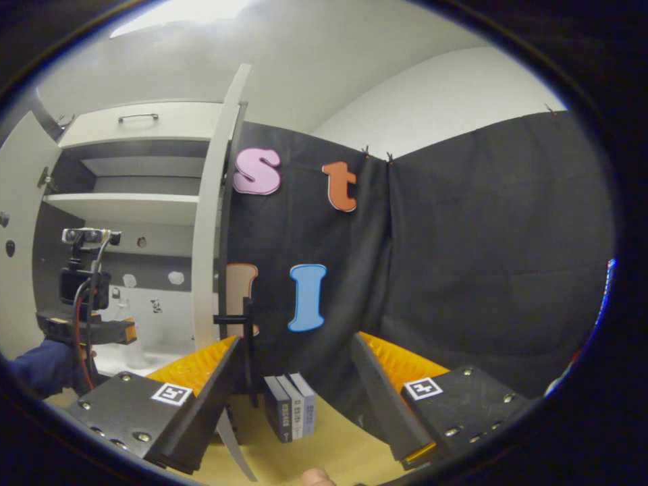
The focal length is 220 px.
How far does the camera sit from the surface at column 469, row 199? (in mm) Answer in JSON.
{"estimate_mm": 705}

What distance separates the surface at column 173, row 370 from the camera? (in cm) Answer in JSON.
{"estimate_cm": 7.5}

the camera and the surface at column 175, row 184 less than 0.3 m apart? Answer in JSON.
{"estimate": false}

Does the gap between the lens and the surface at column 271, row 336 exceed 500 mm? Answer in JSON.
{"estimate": true}

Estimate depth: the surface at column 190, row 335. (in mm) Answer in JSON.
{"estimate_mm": 530}

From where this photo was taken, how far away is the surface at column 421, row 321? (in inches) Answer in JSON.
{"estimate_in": 29.6}

